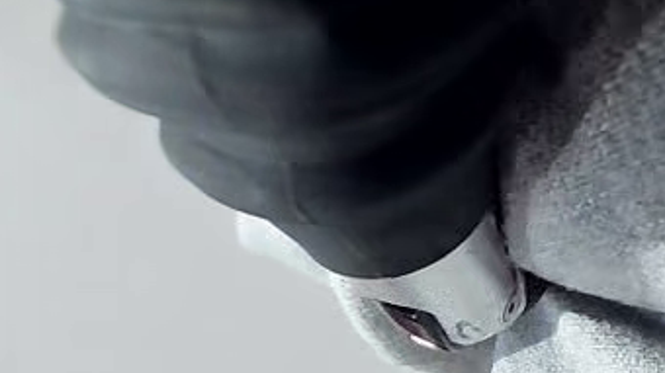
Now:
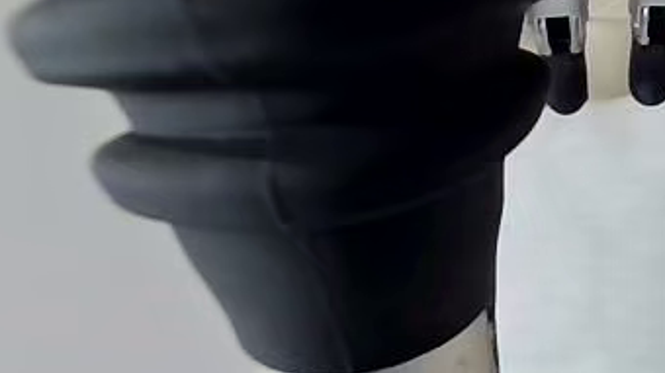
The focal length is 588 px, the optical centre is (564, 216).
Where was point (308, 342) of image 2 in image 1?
on the gripper
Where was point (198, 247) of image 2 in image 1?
on the gripper
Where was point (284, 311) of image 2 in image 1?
on the gripper
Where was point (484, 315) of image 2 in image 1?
on the gripper
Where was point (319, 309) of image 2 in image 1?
on the gripper
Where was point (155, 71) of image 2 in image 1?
on the gripper
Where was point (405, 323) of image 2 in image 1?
on the gripper
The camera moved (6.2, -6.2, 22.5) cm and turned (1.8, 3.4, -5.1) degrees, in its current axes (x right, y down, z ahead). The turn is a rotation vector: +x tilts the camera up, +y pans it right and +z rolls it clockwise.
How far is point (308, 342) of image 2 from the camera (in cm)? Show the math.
Match in image 1: it moves with the camera, so can't triangulate
Depth ≈ 6.0 cm
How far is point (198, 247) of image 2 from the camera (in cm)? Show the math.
Match in image 1: it moves with the camera, so can't triangulate
Depth ≈ 5.7 cm
